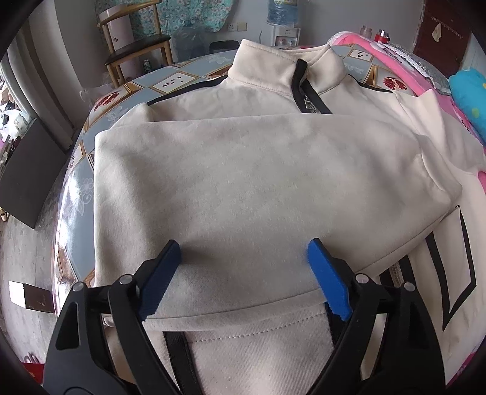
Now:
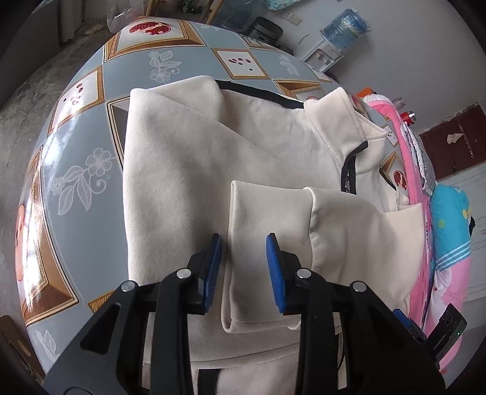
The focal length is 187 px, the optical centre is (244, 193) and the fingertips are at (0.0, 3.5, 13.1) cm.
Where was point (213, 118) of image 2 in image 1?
[142, 122]
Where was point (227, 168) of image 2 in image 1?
[158, 145]
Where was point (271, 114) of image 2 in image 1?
[196, 96]
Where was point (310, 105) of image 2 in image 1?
[230, 70]
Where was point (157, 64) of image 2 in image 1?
[112, 118]
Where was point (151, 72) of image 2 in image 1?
[109, 124]
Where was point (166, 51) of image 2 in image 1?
[117, 107]
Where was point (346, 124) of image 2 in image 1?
[266, 59]
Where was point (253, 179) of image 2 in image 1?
[183, 141]
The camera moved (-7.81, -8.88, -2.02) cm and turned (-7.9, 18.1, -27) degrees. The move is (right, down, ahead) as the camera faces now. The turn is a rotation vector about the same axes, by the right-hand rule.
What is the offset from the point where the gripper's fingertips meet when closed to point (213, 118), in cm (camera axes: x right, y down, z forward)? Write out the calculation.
Match in image 1: (142, 122)
Lens distortion: too large to triangulate
Depth ≈ 14.1 cm
Right of the camera ≈ -2.5 cm
Down from the camera ≈ -6.0 cm
Offset = (right, down, depth) - fingertips = (-2.5, -6.0, 14.1) - (0.0, 3.5, 13.1) = (-2.5, -9.5, 1.0) cm
Would closing now pinch that exact spot? no
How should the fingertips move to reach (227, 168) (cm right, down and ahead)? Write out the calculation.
Match in image 1: (158, 145)
Lens distortion: too large to triangulate
Depth ≈ 14.0 cm
Right of the camera = (x - centre x) × depth / focal length = (227 - 244) × 14.0 / 187 = -1.3 cm
Down from the camera = (y - centre y) × depth / focal length = (168 - 193) × 14.0 / 187 = -1.9 cm
Offset = (right, down, depth) - fingertips = (-1.3, -1.9, 14.0) - (0.0, 3.5, 13.1) = (-1.3, -5.4, 0.9) cm
Would closing now pinch that exact spot? no
